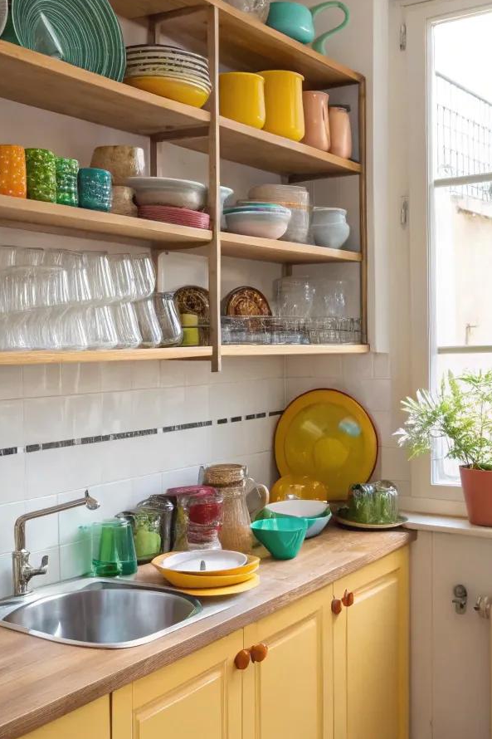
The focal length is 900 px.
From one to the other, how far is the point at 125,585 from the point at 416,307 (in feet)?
4.61

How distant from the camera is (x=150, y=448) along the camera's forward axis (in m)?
2.54

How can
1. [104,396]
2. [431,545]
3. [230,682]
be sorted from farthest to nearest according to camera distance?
[431,545] > [104,396] > [230,682]

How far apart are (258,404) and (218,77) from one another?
112cm

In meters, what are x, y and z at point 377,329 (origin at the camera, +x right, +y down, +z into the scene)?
(0.43, -0.13, 2.98)

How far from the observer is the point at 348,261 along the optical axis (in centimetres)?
295

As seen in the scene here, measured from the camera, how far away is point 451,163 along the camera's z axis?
2.96 meters

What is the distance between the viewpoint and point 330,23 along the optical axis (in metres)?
3.06

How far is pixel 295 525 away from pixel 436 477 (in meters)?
0.62

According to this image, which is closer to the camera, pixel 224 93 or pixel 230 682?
pixel 230 682

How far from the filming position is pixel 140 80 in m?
2.17

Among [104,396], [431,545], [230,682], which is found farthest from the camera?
[431,545]

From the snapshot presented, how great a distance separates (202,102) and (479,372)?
4.14ft

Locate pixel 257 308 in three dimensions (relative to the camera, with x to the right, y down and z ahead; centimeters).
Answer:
(4, -19, 282)

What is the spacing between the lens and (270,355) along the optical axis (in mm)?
2839

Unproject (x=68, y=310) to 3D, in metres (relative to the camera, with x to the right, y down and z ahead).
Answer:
(-0.39, -0.13, 1.96)

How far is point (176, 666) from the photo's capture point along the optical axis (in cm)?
179

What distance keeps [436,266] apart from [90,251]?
1.31 metres

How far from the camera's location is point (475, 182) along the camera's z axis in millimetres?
2914

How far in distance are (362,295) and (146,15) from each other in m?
1.13

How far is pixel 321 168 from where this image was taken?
2941mm

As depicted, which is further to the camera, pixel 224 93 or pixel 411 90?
pixel 411 90
